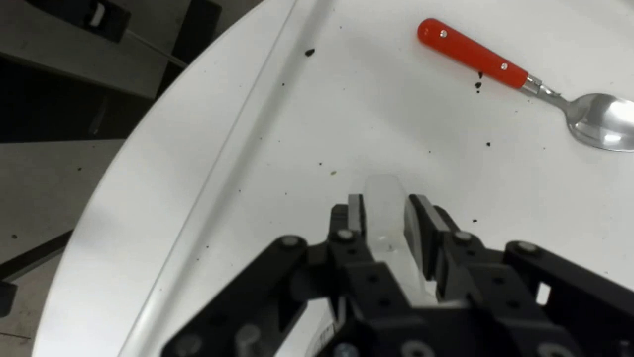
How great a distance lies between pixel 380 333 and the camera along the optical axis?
3.07 inches

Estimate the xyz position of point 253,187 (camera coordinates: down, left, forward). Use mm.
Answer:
(6, 47, 266)

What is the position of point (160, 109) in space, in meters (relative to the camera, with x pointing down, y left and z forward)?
(-0.050, 0.112, 0.260)

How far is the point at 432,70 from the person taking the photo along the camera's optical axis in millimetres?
268

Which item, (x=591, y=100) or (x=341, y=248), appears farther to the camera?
(x=591, y=100)

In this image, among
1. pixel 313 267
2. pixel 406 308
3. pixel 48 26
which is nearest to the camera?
pixel 406 308

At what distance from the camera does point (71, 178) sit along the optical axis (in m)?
0.973

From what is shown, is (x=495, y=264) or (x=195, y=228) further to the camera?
(x=195, y=228)

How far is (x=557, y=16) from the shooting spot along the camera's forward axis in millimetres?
272

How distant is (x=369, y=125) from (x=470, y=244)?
15.7 centimetres

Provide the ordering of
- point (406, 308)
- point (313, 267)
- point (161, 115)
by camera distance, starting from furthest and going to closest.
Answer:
point (161, 115), point (313, 267), point (406, 308)

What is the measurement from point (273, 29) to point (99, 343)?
0.871 feet

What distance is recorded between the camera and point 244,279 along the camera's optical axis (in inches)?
4.04

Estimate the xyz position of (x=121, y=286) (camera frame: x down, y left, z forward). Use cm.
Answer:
(8.0, 14.5, 27.0)

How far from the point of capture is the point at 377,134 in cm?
27.0

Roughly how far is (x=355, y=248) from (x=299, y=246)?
19mm

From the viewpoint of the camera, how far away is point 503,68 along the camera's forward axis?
0.262 metres

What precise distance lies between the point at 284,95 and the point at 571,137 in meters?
0.225

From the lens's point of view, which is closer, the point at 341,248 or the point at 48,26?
the point at 341,248

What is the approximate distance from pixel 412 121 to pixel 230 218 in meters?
0.154

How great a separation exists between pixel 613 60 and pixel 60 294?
45.4 centimetres

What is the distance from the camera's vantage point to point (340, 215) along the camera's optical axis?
5.97 inches

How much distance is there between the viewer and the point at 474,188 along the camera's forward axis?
282mm
